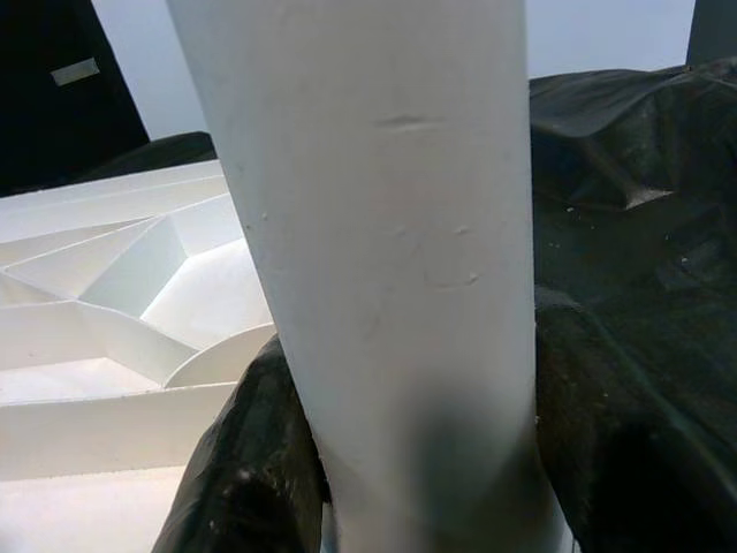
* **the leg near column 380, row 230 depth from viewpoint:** 5.3 cm
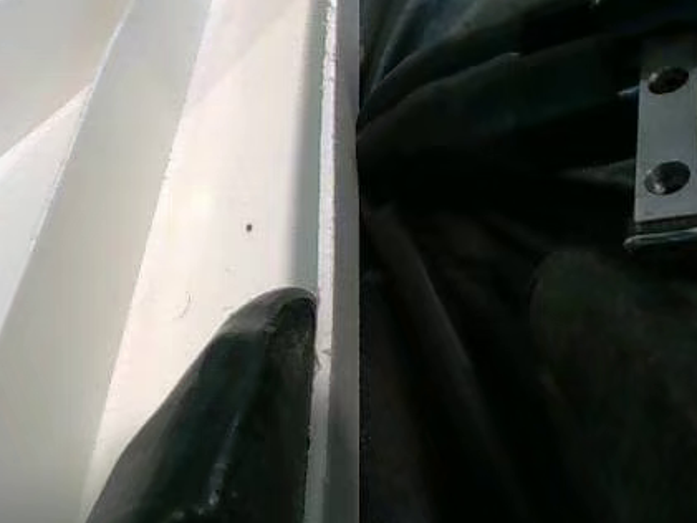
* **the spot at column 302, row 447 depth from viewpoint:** 8.4 cm
